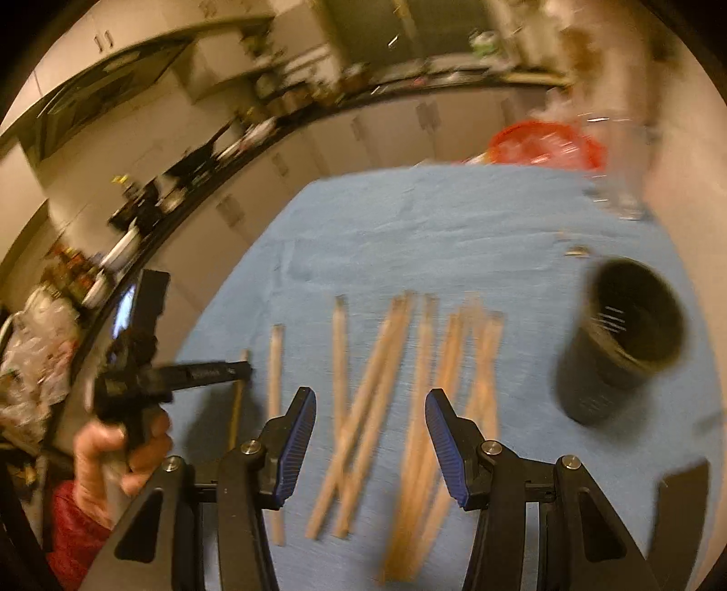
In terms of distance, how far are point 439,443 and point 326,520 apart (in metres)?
0.141

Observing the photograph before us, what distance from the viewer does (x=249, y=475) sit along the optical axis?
6.6 centimetres

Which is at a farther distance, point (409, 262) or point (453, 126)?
point (453, 126)

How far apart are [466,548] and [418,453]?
0.082 m

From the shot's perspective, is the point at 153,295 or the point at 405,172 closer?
the point at 153,295

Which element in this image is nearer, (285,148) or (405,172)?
(405,172)

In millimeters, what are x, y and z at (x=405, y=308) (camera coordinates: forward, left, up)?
(271, -37, 12)

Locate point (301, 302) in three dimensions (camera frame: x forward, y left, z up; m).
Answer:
(0.330, 0.079, 0.023)

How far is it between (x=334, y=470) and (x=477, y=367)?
0.142 metres

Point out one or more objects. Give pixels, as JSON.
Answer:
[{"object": "holder", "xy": [620, 341]}]

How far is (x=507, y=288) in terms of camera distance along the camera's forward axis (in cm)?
25.1

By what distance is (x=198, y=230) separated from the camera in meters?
0.905

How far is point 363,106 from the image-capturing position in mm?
1119

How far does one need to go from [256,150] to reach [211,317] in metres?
1.100

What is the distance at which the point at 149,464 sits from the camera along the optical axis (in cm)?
13.8

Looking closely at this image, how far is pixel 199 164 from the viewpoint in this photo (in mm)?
1030

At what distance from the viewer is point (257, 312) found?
1.143ft

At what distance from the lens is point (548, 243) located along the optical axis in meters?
0.266
